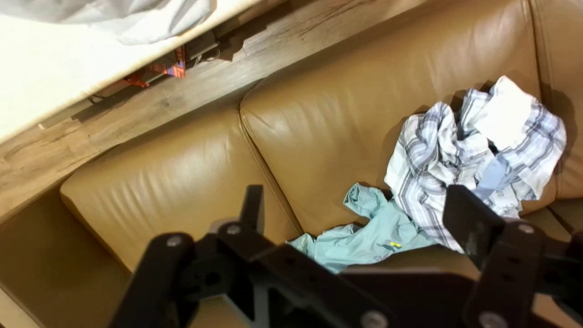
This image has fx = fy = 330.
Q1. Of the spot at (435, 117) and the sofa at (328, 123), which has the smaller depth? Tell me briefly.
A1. Pretty sure it's the spot at (435, 117).

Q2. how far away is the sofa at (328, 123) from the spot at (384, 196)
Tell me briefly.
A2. Estimated: 7.9 inches.

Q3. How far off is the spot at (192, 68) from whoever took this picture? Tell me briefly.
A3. 45.6 inches, roughly.

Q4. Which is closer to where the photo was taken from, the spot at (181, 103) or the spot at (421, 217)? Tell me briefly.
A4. Closer: the spot at (421, 217)

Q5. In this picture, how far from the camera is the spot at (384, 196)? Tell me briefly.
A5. I'd say 28.6 inches.

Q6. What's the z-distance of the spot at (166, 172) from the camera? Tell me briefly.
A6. Depth: 32.8 inches.

